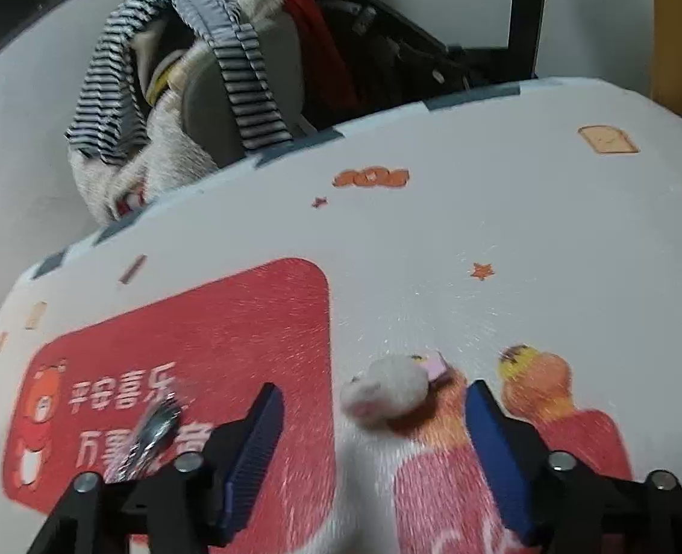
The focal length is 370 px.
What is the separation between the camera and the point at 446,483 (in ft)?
0.40

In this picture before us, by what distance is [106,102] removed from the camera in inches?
24.52

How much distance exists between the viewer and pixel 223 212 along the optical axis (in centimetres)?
32.3

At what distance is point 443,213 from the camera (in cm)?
22.2

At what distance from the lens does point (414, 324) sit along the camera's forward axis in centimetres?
17.7

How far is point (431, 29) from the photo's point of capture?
93.0 centimetres

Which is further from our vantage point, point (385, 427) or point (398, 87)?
point (398, 87)

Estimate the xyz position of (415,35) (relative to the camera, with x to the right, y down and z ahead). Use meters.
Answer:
(0.160, -0.571, 0.728)

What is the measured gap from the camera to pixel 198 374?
20.7cm

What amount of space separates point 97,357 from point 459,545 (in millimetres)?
293

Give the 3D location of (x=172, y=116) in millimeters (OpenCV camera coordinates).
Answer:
(-257, -242, 480)

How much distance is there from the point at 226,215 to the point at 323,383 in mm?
202

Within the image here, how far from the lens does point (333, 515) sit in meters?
0.13

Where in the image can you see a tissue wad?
(387, 391)

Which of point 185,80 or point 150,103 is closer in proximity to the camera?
point 185,80

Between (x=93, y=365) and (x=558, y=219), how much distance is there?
357mm

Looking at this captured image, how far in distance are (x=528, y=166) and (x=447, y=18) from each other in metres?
0.95

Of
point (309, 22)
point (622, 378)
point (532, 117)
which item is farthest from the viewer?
point (309, 22)
